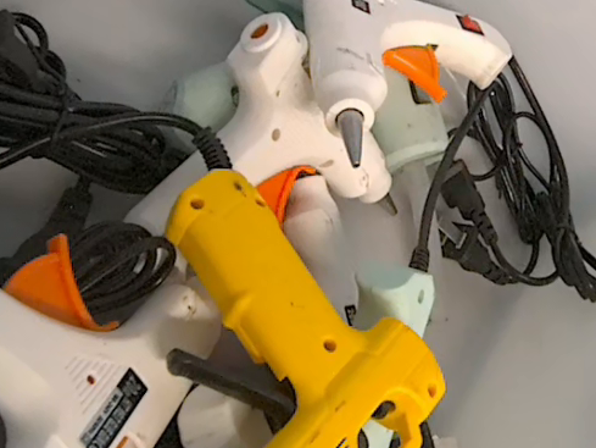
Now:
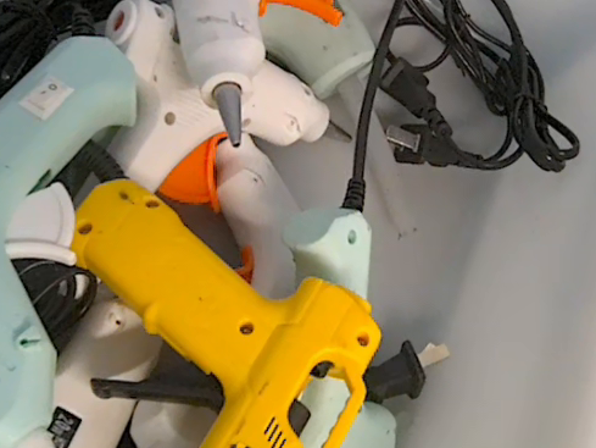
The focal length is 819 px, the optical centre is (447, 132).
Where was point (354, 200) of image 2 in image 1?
[419, 265]
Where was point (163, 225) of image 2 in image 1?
[267, 224]
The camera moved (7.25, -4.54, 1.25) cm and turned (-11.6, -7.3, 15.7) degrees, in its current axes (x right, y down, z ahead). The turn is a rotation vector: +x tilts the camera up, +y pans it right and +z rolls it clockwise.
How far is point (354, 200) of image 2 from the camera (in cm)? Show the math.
Same point in image 1: (419, 265)
Lens distortion: small, but non-square pixels can throw off triangulation
Depth ≈ 32.5 cm
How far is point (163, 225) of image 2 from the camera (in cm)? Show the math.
Same point in image 1: (267, 224)
Lens distortion: small, but non-square pixels can throw off triangulation
Depth ≈ 27.7 cm
